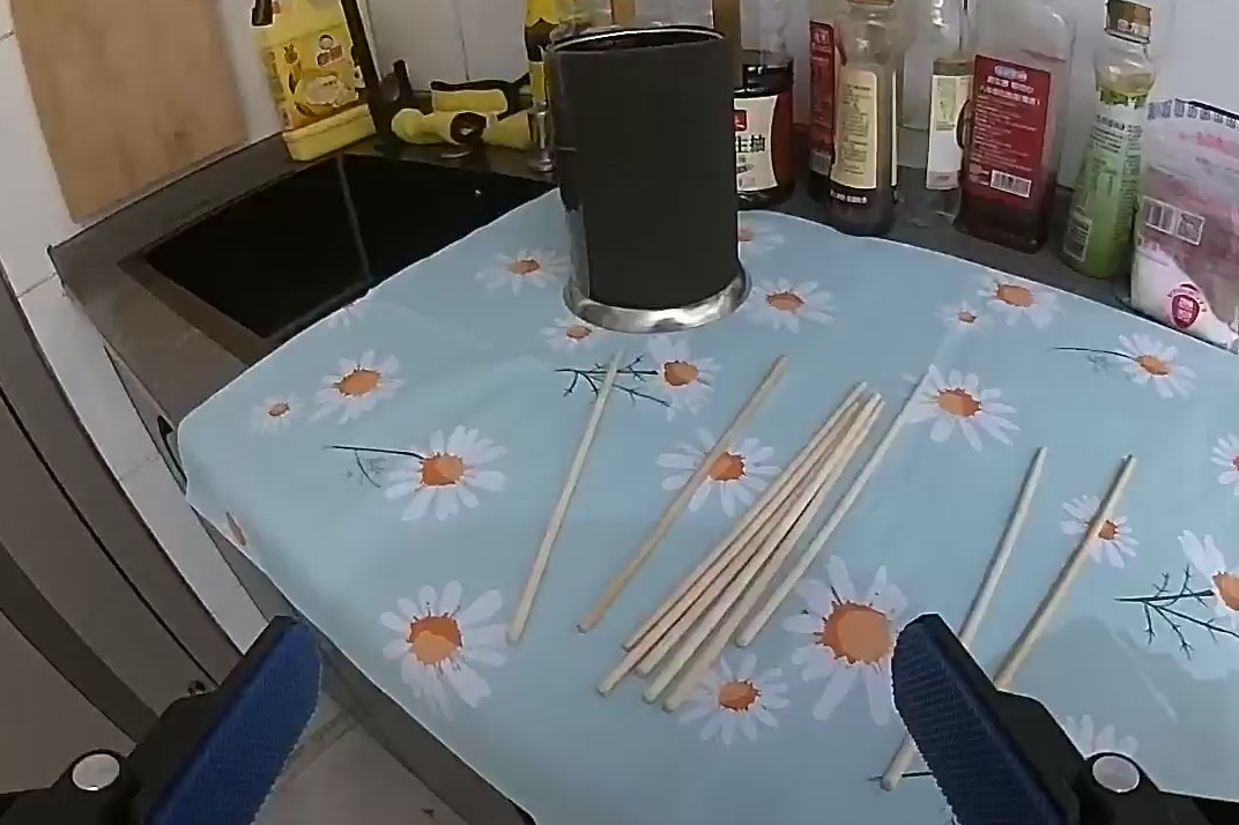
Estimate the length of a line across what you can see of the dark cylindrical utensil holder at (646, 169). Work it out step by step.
Actual span ~ 10.1 cm
Edges: (559, 186), (735, 170)
Apparent span = sqrt((735 - 559)**2 + (186 - 170)**2) = 177 px
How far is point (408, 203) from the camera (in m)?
0.791
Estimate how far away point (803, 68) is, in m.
0.538
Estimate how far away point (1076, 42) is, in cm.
38.4
